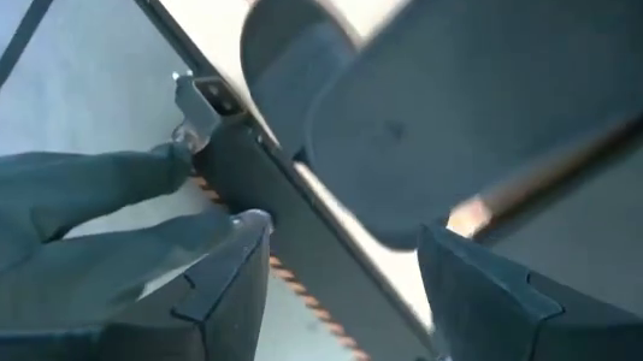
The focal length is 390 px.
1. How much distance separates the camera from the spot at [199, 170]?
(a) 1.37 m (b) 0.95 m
(a)
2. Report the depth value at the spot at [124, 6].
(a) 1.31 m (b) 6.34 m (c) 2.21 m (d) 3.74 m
(a)
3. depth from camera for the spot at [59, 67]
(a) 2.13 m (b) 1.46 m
(b)
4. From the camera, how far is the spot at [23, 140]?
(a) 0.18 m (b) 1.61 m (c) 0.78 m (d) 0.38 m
(b)
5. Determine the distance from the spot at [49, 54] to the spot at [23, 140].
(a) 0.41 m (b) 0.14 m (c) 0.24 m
(a)
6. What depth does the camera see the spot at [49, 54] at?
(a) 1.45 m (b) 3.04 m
(a)
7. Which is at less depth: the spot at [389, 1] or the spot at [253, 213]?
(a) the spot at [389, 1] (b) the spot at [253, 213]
(a)
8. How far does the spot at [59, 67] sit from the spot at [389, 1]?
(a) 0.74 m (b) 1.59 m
(b)
